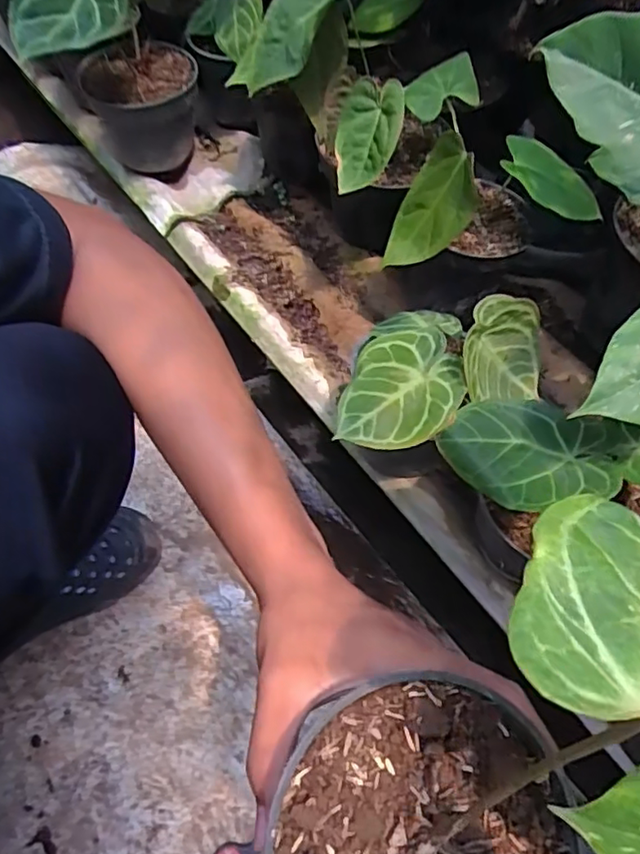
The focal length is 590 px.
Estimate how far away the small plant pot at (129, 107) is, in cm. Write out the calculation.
Endpoints: (148, 40), (148, 175)
Real size: about 15.5 cm
Apparent size = 175 - 40 = 135 px
Depth = focal length * real size / apparent size = 590 * 15.5 / 135 = 67.7 cm
